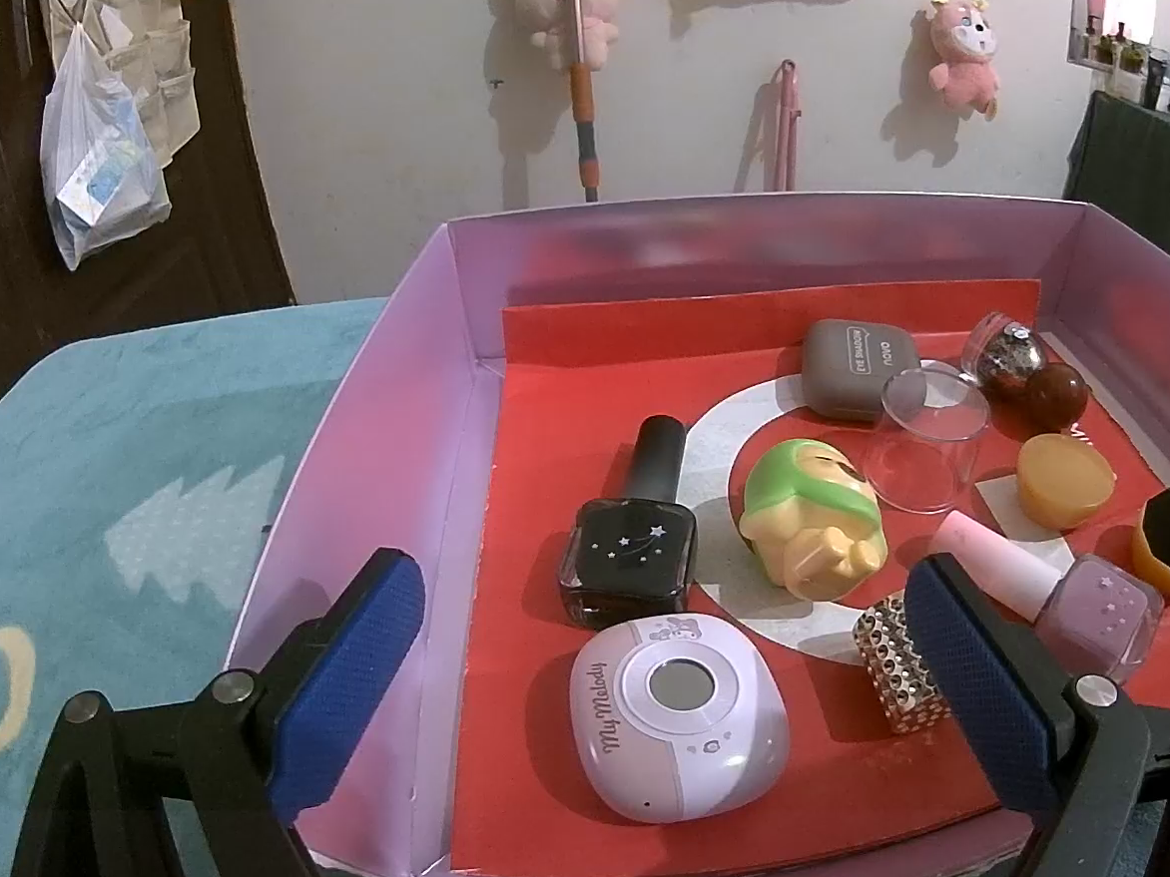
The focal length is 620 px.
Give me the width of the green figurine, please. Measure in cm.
3.6cm.
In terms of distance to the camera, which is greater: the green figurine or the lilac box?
The lilac box.
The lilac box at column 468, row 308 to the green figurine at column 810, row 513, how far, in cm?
16.7cm.
